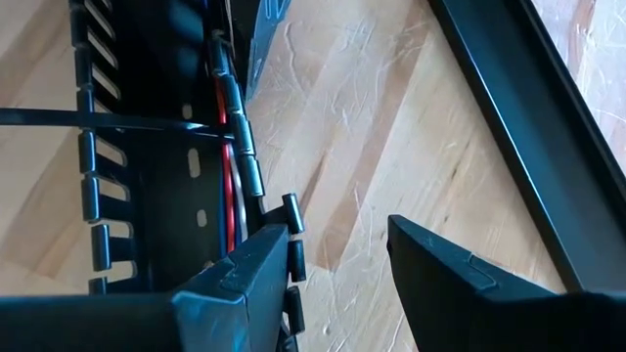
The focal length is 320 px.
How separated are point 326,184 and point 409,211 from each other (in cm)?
4.7

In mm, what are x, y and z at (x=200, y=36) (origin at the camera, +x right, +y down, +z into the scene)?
(-55, -68, 153)

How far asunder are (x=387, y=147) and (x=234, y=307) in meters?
0.141

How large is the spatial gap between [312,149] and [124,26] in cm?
10.9

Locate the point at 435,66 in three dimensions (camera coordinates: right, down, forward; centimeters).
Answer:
(7.3, -6.6, 18.8)

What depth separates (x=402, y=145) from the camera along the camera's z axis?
0.579 ft

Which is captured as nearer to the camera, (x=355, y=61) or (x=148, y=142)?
(x=148, y=142)

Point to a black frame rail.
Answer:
(509, 127)

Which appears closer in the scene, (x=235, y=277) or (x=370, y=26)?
(x=235, y=277)

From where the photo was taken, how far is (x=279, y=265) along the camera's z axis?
8.1 cm

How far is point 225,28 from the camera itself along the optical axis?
0.140 m

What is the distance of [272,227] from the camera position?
9.1cm

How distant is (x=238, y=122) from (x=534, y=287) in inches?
4.47

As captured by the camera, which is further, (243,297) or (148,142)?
(148,142)

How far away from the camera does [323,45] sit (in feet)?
0.592

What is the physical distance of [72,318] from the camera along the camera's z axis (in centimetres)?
3.5

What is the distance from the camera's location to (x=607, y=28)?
20.8 centimetres

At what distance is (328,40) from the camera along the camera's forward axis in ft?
0.595
